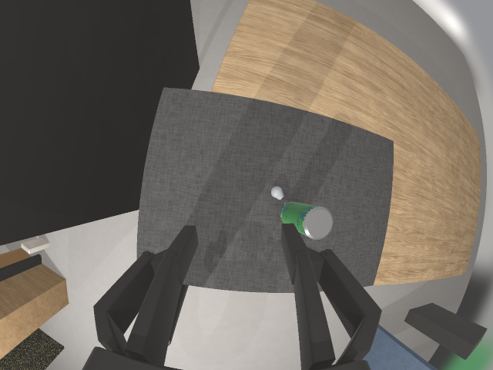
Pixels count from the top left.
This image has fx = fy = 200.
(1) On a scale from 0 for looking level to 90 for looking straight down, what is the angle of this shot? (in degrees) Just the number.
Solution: 83
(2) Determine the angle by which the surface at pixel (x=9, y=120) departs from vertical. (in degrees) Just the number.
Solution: 0
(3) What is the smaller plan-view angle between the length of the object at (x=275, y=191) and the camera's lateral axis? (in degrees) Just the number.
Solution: 49
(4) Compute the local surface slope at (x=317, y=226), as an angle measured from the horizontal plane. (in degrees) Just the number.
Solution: 0
